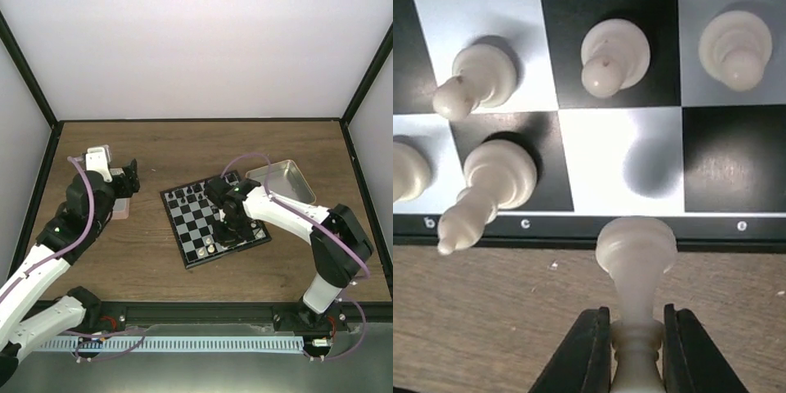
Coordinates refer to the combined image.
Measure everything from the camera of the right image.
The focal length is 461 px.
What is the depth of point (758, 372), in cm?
18.2
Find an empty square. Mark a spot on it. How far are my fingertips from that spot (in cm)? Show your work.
Where the fingertips would meet: at (636, 336), depth ≈ 9.5 cm
Empty square: at (619, 159), depth ≈ 12.4 cm
Forward = object depth - fingertip depth = 12.4 - 9.5 = 2.9 cm
Right of the fingertips ≈ -0.4 cm
Down from the fingertips ≈ -3.7 cm
Total distance = sqrt(forward^2 + right^2 + down^2) = sqrt(2.9^2 + (-0.4)^2 + (-3.7)^2) = 4.7 cm
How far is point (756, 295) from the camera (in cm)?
16.3
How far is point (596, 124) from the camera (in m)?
0.119
